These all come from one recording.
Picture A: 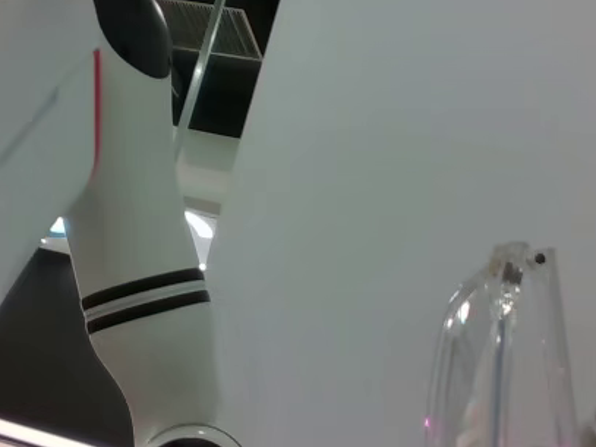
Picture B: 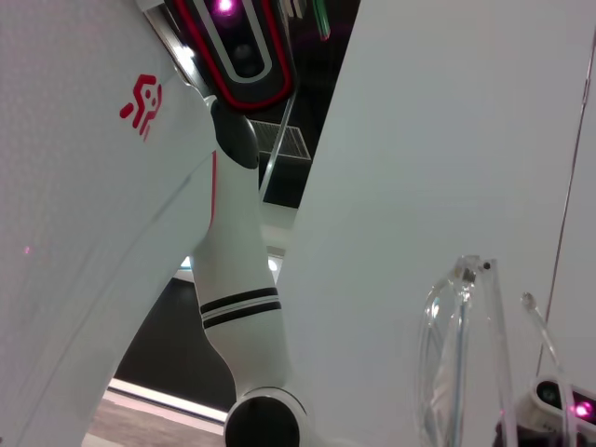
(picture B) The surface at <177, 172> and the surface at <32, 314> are 4.9 inches apart.
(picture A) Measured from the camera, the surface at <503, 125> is 32.2 inches away.
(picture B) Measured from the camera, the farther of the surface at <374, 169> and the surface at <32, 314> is the surface at <374, 169>.
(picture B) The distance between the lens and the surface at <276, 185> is 151.5 inches.
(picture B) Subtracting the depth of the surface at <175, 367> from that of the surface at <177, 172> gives -170.6 inches.
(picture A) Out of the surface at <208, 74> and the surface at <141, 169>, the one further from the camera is the surface at <208, 74>.
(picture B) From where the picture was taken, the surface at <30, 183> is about 8.4 inches away.
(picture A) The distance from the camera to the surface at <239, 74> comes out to 149.4 inches.
